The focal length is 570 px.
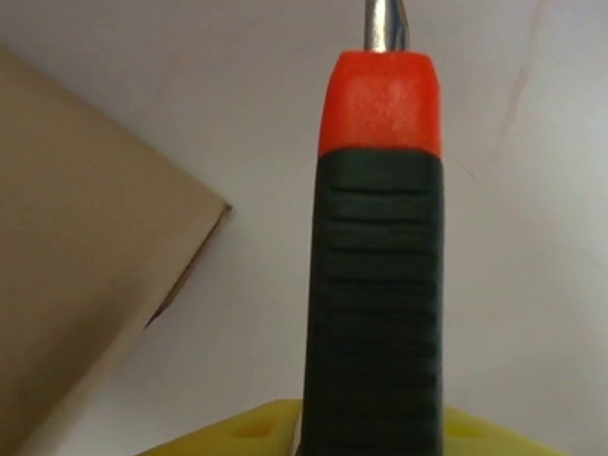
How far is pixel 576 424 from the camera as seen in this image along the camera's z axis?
191 millimetres

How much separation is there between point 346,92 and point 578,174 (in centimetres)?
13.8

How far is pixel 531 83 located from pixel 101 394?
16.8 cm

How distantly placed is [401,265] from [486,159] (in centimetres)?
12.6

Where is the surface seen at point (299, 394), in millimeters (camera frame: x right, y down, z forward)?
(-1, 54, 187)

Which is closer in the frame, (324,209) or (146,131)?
(324,209)

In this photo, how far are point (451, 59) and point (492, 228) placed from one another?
0.06 metres

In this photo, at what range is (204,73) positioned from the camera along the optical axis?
17.3cm

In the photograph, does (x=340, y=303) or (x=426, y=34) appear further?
(x=426, y=34)

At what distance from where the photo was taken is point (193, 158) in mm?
177

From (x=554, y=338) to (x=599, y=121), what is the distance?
7.3cm

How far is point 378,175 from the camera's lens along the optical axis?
6.7 centimetres

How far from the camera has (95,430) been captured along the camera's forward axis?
0.19 metres

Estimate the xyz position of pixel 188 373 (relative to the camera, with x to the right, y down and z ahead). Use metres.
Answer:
(-0.036, 0.046, 0.185)

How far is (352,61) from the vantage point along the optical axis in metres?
0.07

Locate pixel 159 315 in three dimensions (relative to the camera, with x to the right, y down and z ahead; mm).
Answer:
(-45, 27, 183)

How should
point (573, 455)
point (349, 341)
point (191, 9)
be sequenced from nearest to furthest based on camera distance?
point (349, 341) < point (191, 9) < point (573, 455)

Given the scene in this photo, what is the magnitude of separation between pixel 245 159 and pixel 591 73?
113mm

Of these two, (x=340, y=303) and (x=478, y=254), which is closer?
(x=340, y=303)

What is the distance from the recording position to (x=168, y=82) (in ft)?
0.57

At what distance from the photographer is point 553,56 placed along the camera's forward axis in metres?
0.17

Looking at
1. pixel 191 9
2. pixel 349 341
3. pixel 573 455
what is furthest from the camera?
pixel 573 455

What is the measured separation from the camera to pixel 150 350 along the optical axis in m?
0.18
